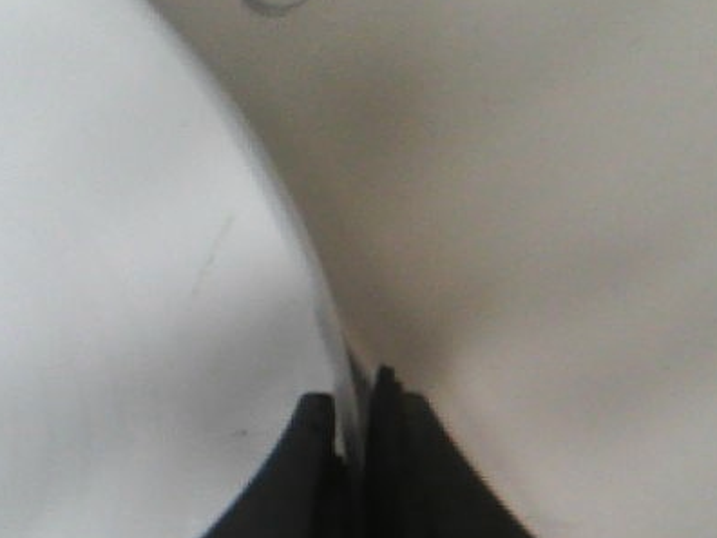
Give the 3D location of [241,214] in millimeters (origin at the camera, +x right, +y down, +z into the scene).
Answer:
(-20, -9, 153)

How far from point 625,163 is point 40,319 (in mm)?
146

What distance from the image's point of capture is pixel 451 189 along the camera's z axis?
23.6cm

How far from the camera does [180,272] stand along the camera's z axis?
0.157m

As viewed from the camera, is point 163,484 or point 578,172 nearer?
point 163,484

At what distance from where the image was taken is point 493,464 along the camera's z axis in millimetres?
237

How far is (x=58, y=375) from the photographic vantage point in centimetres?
16.5

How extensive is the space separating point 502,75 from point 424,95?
0.069 ft

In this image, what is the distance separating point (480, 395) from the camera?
0.778ft

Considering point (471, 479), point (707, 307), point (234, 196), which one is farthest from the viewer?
point (707, 307)

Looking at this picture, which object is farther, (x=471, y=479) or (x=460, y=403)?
(x=460, y=403)

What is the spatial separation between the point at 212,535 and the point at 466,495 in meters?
0.026

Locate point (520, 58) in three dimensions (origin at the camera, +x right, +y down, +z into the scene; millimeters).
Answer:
(43, -55, 233)

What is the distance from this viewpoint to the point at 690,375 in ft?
0.737

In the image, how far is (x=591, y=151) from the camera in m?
0.229

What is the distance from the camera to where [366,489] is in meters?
0.116

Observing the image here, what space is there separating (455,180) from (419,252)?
2.2 cm

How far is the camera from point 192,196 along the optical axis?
0.506 ft

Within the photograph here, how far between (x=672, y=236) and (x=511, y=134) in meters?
0.048

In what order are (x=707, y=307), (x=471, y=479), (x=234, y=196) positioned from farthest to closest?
1. (x=707, y=307)
2. (x=234, y=196)
3. (x=471, y=479)

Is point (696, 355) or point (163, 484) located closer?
point (163, 484)

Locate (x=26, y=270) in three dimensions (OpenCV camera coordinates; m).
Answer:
(-0.060, 0.000, 0.163)
